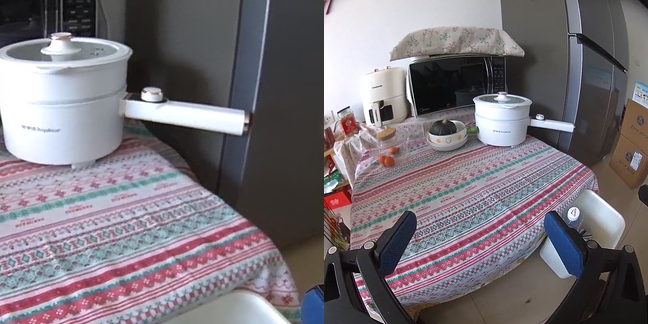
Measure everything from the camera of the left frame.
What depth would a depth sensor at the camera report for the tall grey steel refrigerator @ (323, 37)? The tall grey steel refrigerator @ (323, 37) appears at a camera distance of 604 millimeters.
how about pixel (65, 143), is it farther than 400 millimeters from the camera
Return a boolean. true
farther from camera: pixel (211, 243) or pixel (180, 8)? Of pixel (211, 243) and pixel (180, 8), the one sitting further away is pixel (180, 8).
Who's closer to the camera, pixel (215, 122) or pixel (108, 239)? Between pixel (215, 122) and pixel (108, 239), the lens is nearest to pixel (108, 239).
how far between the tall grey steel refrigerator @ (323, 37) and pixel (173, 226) From the tall grey steel refrigerator @ (323, 37) to pixel (173, 226) it is 450 millimeters.
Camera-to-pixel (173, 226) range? Measured from the camera, pixel (173, 226) is 472 millimeters away.
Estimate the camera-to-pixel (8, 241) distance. Along the camera's viewing axis, pixel (8, 241) is 415 millimeters out.
